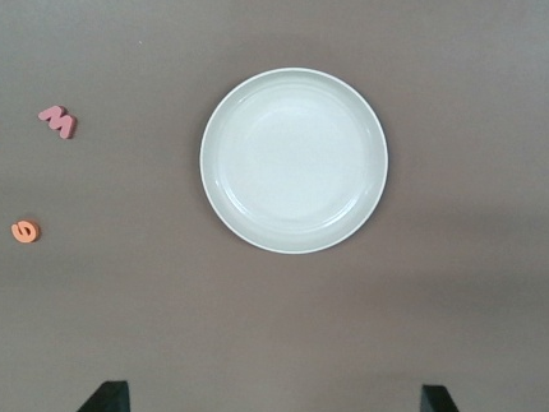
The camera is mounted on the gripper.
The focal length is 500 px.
**Please tell me the depth of point (230,170) as seen from the camera. Measure in cm. Answer in a sentence.**
I'd say 54.6 centimeters.

**What depth does the camera see point (340,60) at? Measure in cm. Answer in a sentence.**
That's 51.9 centimeters.

**Estimate the camera's range to point (379,277). Measure in cm. Tell me briefly.**
Estimated at 57.5 centimeters.

